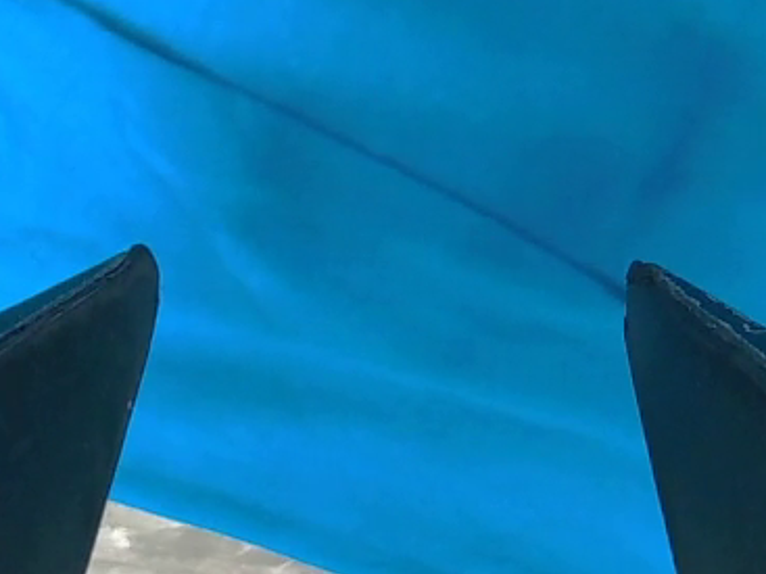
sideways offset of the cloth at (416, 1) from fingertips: Right: 0.004 m
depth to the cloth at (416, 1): 0.173 m
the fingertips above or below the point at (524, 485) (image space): Above
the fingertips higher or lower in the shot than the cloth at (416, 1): Lower
